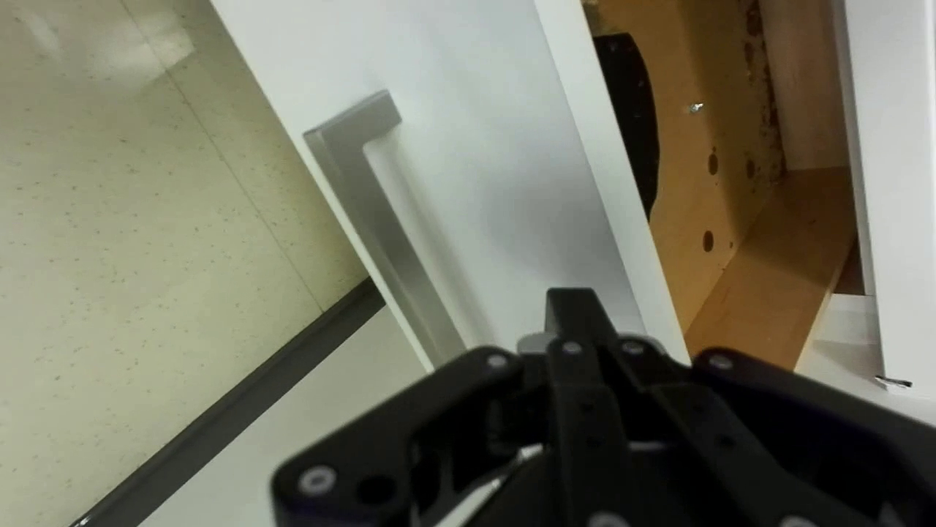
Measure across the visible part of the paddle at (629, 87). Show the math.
Physical size ≈ 11.4 cm
Endpoints: (613, 34), (658, 182)
Size in pixels = √((658 − 613)² + (182 − 34)²) = 155 px
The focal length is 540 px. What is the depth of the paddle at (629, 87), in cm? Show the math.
Distance = focal length × physical size ÷ size in pixels = 540 × 11.4 ÷ 155 = 39.7 cm
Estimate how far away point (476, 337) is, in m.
0.236
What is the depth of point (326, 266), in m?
1.009
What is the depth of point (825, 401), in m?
0.106
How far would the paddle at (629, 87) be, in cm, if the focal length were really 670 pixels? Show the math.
Distance = focal length × physical size ÷ size in pixels = 670 × 11.4 ÷ 155 = 49.3 cm
